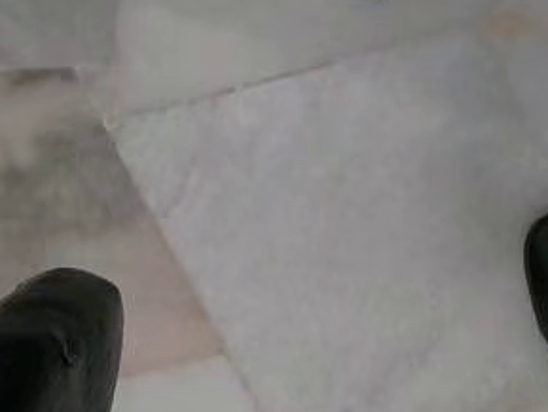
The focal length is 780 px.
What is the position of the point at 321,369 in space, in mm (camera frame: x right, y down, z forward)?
(41, 140, 658)

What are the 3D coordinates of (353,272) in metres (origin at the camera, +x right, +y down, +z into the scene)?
(0.067, 0.056, 0.647)

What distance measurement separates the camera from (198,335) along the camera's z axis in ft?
2.247

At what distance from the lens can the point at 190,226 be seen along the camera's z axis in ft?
2.228

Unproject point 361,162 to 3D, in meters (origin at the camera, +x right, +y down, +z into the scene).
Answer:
(0.072, -0.035, 0.639)

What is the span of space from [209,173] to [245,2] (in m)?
0.145

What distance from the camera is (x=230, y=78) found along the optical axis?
66.0cm

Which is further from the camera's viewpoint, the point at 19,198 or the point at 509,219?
the point at 19,198

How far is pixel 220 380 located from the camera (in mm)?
683

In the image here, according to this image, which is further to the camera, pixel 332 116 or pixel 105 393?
pixel 332 116

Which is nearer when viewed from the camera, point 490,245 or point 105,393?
point 105,393

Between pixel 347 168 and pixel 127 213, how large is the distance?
20.1 cm

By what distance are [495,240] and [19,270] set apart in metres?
0.431

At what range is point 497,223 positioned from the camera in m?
0.617

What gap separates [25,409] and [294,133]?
1.940 ft

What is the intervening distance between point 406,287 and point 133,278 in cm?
24.3

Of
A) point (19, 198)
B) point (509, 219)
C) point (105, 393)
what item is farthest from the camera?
point (19, 198)

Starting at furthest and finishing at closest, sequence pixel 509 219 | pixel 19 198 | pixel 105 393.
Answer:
pixel 19 198 → pixel 509 219 → pixel 105 393

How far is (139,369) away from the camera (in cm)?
70.2

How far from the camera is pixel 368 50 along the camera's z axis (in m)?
0.632

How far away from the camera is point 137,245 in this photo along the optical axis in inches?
27.30

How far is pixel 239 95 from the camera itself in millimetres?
659
